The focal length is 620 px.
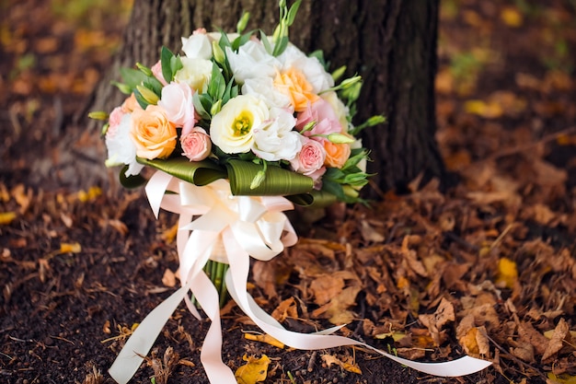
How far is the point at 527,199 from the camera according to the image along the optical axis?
303cm

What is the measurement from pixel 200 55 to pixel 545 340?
148 cm

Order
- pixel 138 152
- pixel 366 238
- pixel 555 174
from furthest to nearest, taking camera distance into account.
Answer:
pixel 555 174 → pixel 366 238 → pixel 138 152

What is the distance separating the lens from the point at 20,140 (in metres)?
3.21

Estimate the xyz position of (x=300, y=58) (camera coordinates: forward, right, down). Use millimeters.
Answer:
(2047, 41, -441)

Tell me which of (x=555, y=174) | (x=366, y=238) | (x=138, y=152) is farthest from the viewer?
(x=555, y=174)

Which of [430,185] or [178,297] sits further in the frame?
[430,185]

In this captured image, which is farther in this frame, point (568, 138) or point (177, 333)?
point (568, 138)

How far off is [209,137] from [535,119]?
266 cm

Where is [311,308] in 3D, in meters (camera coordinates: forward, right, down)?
(2.23, 0.08, 0.42)

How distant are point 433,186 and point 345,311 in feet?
2.93

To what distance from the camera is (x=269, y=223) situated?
2.02 metres

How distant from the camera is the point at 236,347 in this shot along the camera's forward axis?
206 centimetres

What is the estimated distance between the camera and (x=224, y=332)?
6.96 feet

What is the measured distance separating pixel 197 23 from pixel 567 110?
8.53 ft

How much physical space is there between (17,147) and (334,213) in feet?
5.57

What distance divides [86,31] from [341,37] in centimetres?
265

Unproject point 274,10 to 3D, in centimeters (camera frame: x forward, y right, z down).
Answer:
(242, -5, -71)

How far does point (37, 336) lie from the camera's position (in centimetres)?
208

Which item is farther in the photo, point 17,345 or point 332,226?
point 332,226

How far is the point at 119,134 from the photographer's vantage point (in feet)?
6.50

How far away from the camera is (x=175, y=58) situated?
1957 mm

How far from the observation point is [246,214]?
1957mm
